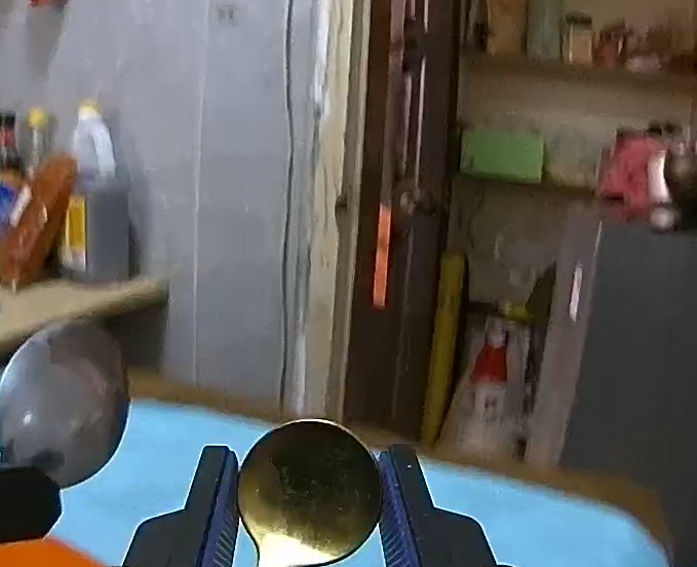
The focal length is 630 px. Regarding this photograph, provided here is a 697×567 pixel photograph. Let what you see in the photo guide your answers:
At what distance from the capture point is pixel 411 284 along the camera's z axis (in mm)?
1591

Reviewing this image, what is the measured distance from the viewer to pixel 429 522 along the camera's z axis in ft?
0.296

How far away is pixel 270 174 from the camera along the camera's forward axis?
0.805 metres

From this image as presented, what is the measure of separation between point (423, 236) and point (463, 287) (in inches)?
12.63

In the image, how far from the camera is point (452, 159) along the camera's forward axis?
1.647 metres

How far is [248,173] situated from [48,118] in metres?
0.363

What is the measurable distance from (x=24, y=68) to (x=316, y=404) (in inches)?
28.30

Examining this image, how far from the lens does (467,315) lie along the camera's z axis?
195.2 centimetres

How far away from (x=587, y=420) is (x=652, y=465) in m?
0.164

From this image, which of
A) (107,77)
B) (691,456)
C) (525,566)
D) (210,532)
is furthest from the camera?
(691,456)

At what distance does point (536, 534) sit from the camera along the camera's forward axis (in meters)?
0.319

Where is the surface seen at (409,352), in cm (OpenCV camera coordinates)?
(15.8, 17.9, 163.0)

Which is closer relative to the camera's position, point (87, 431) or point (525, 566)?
point (87, 431)

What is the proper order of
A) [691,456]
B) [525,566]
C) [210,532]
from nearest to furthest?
[210,532] < [525,566] < [691,456]

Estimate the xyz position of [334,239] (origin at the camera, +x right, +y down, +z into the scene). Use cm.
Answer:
(-1.8, -5.6, 80.4)

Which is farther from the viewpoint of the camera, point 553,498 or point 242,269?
point 242,269

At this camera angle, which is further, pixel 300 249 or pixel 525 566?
pixel 300 249

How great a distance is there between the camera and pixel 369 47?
0.793 meters

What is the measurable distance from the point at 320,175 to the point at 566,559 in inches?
23.03

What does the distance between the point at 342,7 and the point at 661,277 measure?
684mm

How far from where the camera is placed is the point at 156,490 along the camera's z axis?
34.0 centimetres

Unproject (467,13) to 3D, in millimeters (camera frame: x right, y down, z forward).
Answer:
(387, -851, 1851)

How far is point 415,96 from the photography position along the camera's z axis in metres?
1.530
